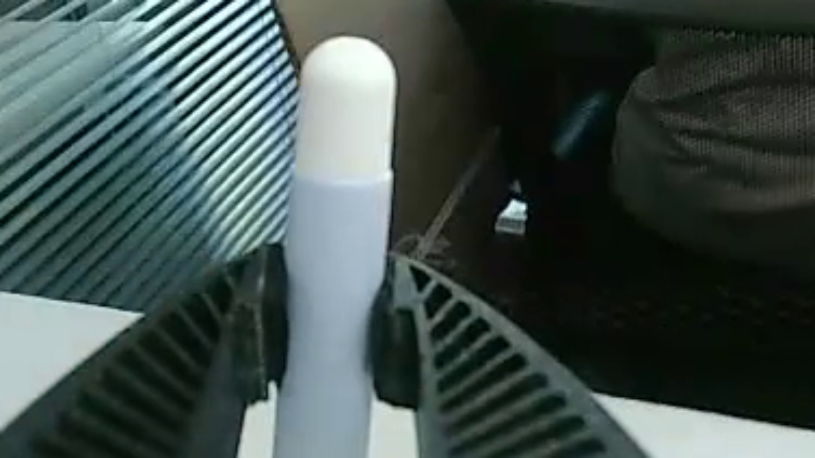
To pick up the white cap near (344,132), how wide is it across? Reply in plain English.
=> A gripper closing on the white cap near (344,132) needs an opening of about 1.3 centimeters.
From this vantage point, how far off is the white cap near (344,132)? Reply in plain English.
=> Along the camera's viewing axis, the white cap near (344,132) is 13.2 centimeters out.
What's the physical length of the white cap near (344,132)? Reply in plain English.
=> The longest measurement of the white cap near (344,132) is around 2.0 centimeters.
